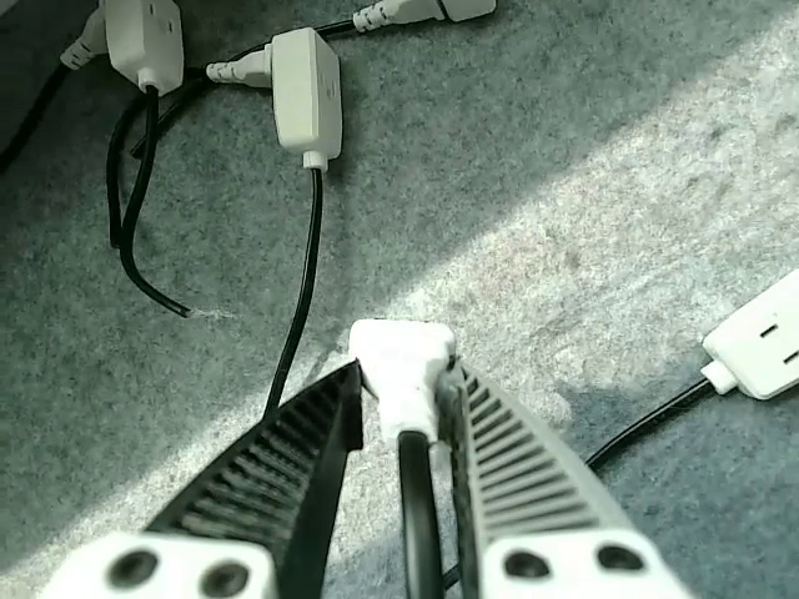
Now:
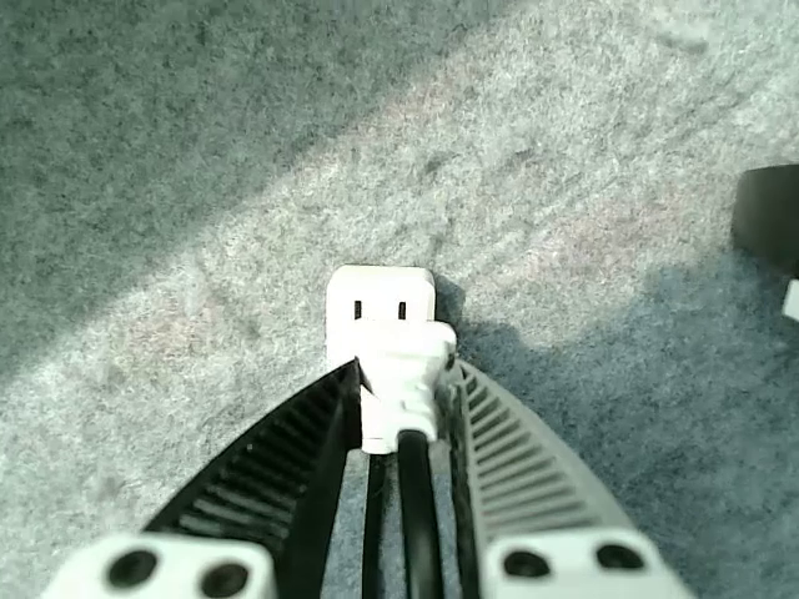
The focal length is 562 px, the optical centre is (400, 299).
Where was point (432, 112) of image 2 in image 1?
[714, 97]
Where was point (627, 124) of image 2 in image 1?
out of view
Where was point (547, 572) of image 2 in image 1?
on the gripper
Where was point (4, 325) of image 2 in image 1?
[389, 262]
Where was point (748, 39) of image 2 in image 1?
out of view
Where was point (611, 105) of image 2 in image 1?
out of view
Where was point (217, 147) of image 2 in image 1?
[552, 132]
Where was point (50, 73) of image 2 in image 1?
[439, 91]
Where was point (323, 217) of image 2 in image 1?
[630, 175]
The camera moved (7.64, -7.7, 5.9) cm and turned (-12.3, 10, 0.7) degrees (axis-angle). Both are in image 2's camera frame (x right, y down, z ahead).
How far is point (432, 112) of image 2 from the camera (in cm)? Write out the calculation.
Same point in image 1: (714, 97)
Lens distortion: small
Corrected for the turn = (714, 97) rotated by (12.3, -10, -0.7) degrees = (617, -33)
Shift in x = 617 − 432 = 185 px
Pixels from centre = 617 − 400 = 217 px
Depth = (focal length × move right − pixels from centre × move ahead) ÷ shift = (562 × 7.64 − 217 × 5.9) ÷ 185 = (4293.68 − 1280.3) ÷ 185 = 3013.38 ÷ 185 = 16.3 cm
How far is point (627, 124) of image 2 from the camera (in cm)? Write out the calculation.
Same point in image 1: out of view, so can't triangulate
Depth by eye ≈ 16.4 cm
